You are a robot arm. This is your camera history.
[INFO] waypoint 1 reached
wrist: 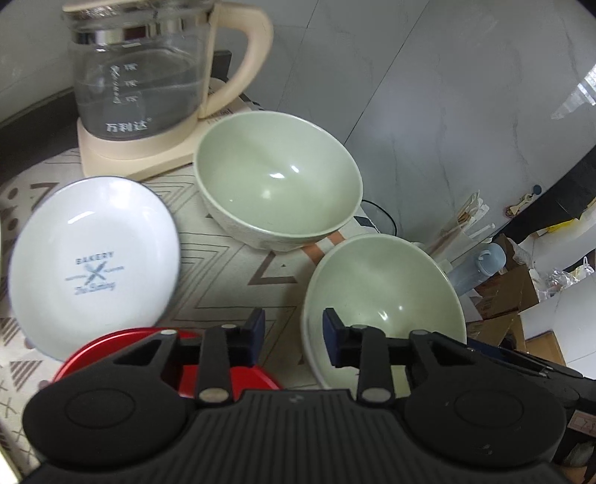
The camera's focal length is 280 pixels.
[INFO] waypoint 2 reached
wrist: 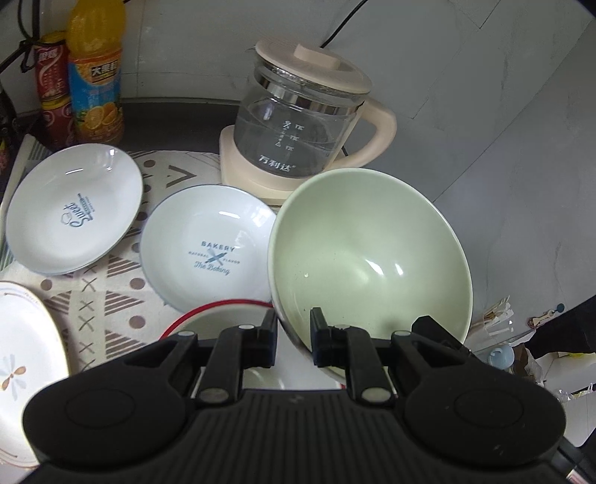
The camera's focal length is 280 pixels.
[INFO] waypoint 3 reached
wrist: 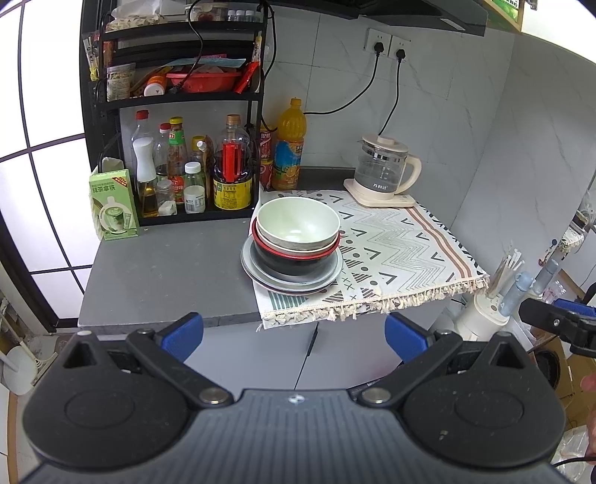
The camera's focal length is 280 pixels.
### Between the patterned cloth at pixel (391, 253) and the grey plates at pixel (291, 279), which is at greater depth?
the patterned cloth

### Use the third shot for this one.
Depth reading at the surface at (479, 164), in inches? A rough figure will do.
44in

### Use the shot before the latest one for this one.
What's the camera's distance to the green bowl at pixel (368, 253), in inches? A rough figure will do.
9in

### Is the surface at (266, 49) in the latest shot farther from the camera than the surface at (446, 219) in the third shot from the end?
nope

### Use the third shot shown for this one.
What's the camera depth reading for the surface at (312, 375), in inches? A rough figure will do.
31in

